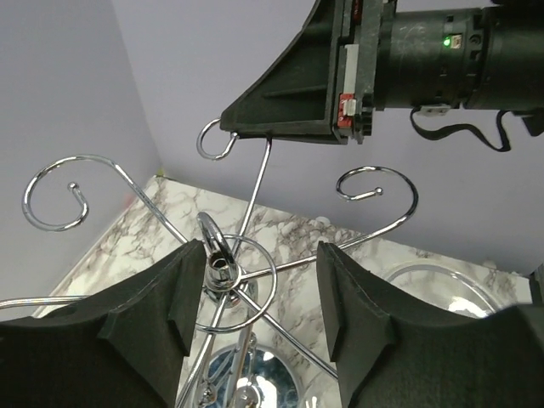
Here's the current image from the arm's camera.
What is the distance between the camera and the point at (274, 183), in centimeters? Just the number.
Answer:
65
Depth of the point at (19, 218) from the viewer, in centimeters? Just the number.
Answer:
45
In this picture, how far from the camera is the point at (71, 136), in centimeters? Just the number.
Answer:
49
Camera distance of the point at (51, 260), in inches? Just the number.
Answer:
20
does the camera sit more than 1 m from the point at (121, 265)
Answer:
No
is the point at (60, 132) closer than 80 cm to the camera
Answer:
Yes
